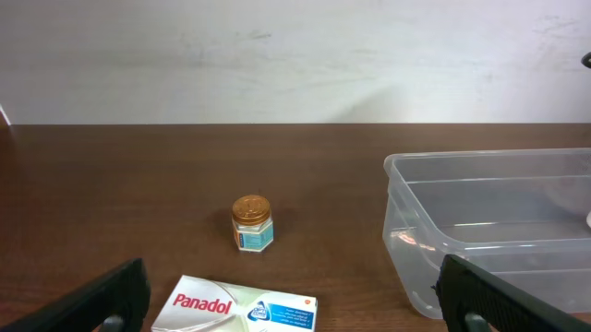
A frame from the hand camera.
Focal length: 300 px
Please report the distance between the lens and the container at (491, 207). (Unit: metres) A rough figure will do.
0.35 metres

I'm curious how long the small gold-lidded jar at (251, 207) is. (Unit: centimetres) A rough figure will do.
6 centimetres

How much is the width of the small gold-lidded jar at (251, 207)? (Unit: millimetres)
40 millimetres

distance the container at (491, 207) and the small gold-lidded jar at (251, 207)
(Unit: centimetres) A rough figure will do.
28 centimetres

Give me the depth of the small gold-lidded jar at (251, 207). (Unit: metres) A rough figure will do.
0.31 metres

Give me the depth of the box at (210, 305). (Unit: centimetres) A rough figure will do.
24 centimetres

